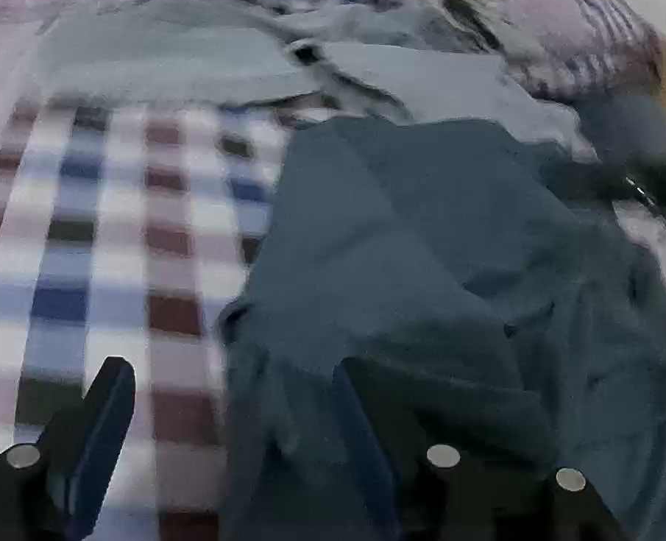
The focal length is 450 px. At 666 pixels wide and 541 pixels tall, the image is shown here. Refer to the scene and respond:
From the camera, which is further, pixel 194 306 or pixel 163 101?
pixel 163 101

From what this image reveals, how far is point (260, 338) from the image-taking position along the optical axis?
177 mm

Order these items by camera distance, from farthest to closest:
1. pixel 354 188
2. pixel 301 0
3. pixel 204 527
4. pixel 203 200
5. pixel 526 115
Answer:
pixel 301 0 → pixel 526 115 → pixel 354 188 → pixel 203 200 → pixel 204 527

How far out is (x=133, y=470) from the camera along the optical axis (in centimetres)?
12.7

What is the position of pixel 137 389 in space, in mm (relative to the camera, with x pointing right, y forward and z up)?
(-68, 148, -44)

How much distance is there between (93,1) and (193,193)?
335 mm

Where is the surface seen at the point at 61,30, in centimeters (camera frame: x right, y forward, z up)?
(-19.5, 26.1, 18.4)

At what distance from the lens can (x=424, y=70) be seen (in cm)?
43.1

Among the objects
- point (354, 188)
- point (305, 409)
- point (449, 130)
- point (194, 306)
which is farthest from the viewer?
point (449, 130)

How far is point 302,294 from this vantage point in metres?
0.204

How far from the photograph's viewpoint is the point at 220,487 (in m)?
0.136

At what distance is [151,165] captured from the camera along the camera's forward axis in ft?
0.782

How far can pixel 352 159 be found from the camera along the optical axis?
291 millimetres

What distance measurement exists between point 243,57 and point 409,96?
0.511ft

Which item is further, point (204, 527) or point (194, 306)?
point (194, 306)

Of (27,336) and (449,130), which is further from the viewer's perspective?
(449,130)

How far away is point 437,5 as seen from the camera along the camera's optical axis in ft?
1.699

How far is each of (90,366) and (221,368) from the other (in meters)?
0.051

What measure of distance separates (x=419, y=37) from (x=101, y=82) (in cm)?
38.0

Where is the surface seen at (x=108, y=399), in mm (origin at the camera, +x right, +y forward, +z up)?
(-50, 91, -30)

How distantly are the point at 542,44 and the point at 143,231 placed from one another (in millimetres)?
811

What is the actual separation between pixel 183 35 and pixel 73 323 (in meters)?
0.281

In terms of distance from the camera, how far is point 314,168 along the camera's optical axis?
0.277 meters
